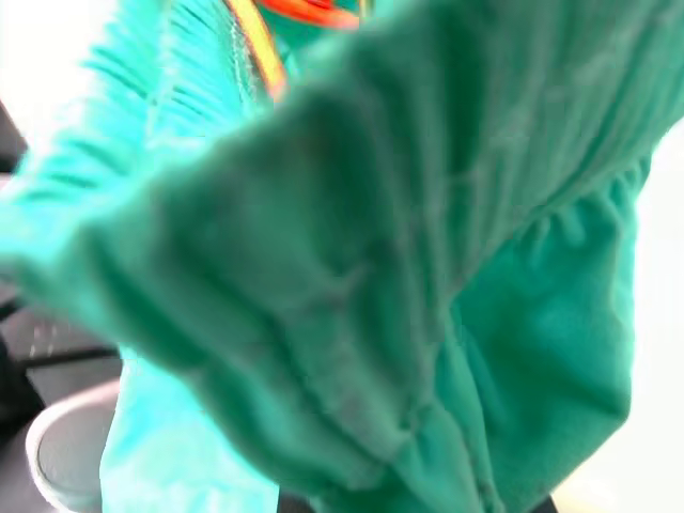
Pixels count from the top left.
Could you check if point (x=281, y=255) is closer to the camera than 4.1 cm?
Nope.
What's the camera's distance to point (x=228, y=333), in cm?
Roughly 8 cm.
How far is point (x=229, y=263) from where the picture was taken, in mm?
I'd estimate 85 mm.
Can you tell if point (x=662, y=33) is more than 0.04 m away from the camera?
Yep.
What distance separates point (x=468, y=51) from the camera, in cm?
That's 8 cm.
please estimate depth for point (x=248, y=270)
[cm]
9 cm, roughly.
